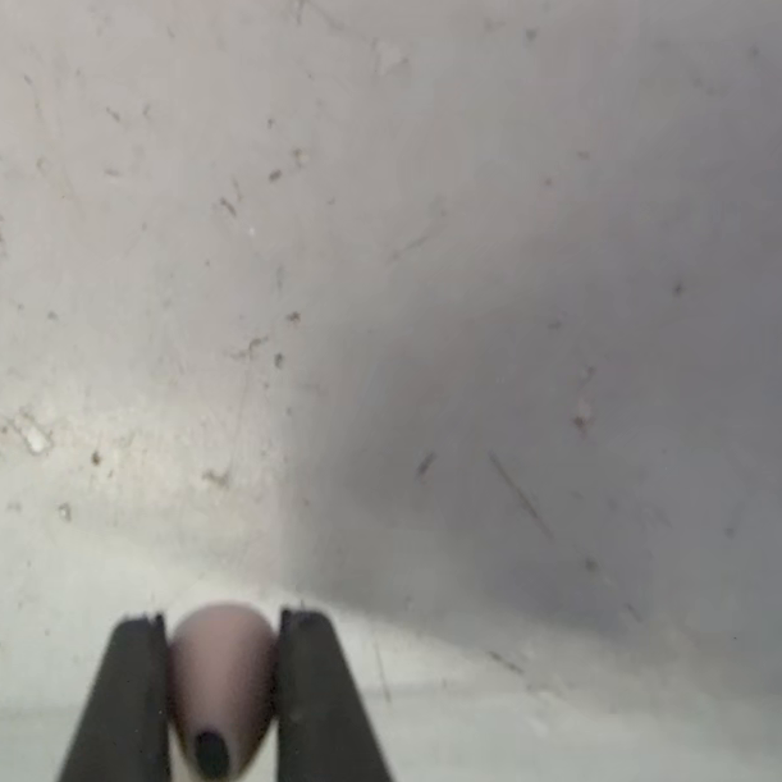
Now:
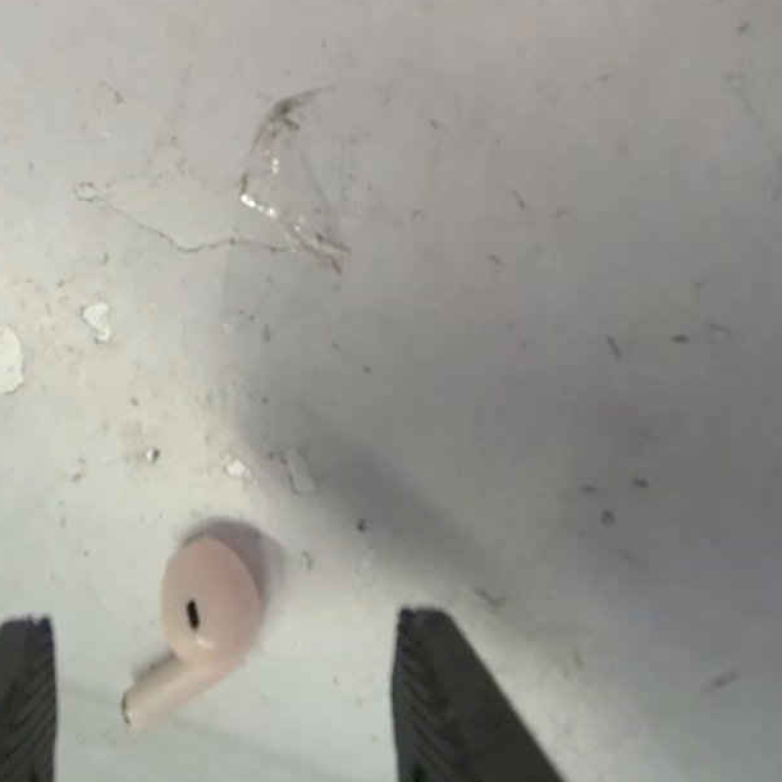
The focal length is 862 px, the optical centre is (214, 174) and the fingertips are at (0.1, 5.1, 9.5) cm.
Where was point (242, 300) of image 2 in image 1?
out of view
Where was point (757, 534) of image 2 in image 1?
[397, 318]
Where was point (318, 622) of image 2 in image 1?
[94, 566]
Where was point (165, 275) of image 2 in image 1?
out of view
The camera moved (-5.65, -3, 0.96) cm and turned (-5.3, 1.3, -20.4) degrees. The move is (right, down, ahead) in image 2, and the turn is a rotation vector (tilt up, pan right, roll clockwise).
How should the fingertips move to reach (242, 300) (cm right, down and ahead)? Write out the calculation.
Same point in image 1: out of view, so can't triangulate
Estimated depth: about 13.6 cm
Right of the camera: about 0.4 cm
Down from the camera: about 1.8 cm
Offset = (right, down, depth) - fingertips = (0.4, 1.8, 13.6) - (0.1, 5.1, 9.5) = (0.3, -3.3, 4.1) cm
Between the fingers? no
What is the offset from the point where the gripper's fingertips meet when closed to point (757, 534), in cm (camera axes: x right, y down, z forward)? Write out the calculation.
Same point in image 1: (397, 318)
Lens distortion: small
With the camera's turn undone = (397, 318) rotated by (5.3, -1.3, 20.4) degrees = (328, 288)
Parallax in x = 328 - 757 = -429 px
Pixels from centre = 328 - 214 = 114 px
Depth = (focal length * move right - pixels from centre * move ahead) / parallax = (862 * (-5.65) - 114 * 0.96) / (-429) = (-4870.3 - 109.44) / (-429) = -4979.74 / (-429) = 11.6 cm
Right of the camera: about 7.3 cm
Down from the camera: about 4.5 cm
Offset = (right, down, depth) - fingertips = (7.3, 4.5, 11.6) - (0.1, 5.1, 9.5) = (7.2, -0.6, 2.1) cm
Between the fingers? no
